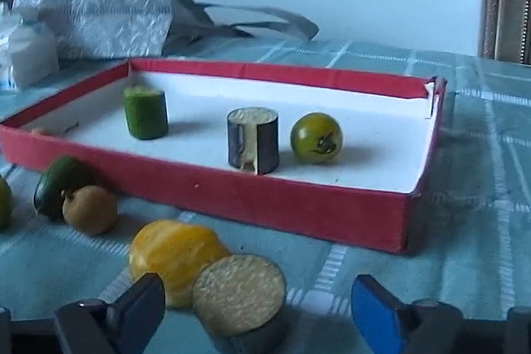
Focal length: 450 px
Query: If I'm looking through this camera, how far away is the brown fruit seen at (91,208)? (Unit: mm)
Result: 235 mm.
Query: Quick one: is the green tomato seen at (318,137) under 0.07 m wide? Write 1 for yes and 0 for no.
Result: 1
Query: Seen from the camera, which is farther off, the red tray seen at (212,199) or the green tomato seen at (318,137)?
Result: The green tomato.
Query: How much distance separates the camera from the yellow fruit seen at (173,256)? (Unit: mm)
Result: 195 mm.
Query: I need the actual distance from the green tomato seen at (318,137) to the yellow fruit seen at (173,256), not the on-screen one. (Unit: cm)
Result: 13.1 cm.
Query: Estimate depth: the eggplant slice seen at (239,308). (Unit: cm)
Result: 15.6 cm.
